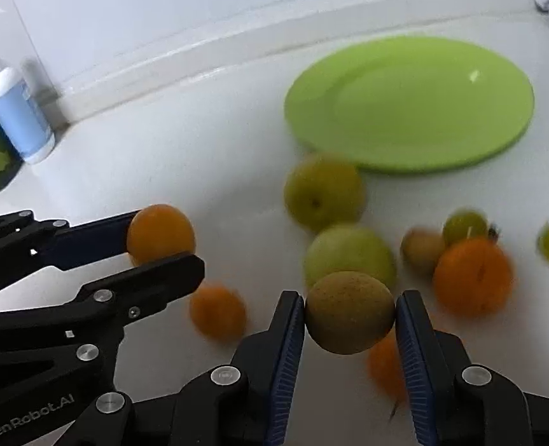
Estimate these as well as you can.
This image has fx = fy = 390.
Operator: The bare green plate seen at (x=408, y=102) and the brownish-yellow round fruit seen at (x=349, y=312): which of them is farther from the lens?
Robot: The bare green plate
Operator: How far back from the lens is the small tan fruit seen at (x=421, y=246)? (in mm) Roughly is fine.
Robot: 201 millimeters
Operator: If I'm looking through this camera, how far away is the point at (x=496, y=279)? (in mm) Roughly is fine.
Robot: 164 millimeters
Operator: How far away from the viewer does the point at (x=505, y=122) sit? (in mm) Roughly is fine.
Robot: 256 millimeters
